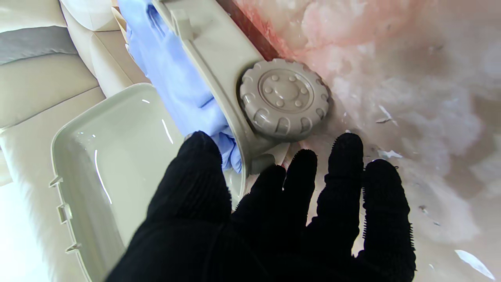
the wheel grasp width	2.0 inches.
